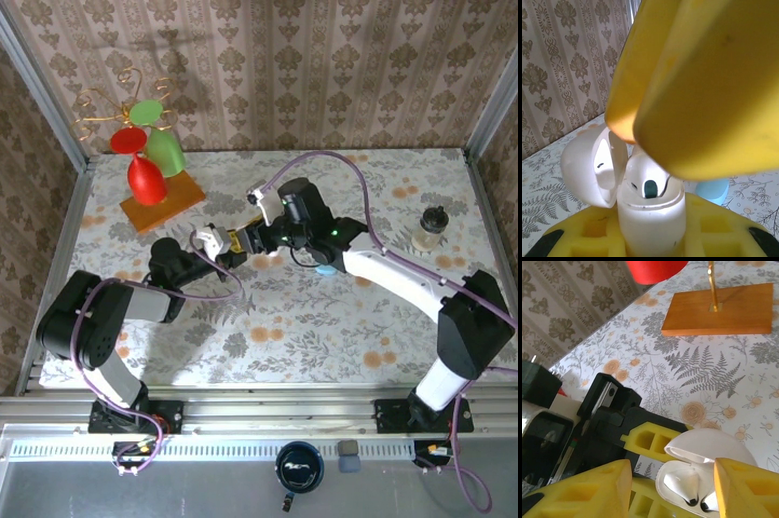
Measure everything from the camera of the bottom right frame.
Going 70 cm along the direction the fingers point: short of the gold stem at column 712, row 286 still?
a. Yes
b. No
b
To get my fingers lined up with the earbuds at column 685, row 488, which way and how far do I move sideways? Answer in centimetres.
0.6 cm right.
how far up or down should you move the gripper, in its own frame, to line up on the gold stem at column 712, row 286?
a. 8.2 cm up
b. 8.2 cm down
a
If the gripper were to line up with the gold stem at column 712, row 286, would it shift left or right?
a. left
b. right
b
